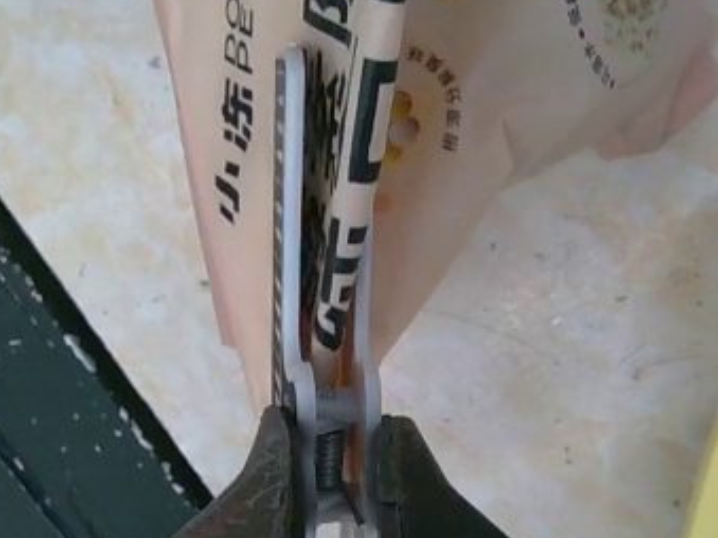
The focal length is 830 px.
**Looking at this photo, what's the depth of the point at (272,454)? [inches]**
about 4.6 in

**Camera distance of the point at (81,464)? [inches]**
about 13.9 in

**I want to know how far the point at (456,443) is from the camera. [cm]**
about 32.6 cm

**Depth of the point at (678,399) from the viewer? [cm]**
about 30.6 cm

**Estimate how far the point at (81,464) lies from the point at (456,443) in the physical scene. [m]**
about 0.161 m

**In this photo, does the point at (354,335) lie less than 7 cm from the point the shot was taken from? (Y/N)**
N

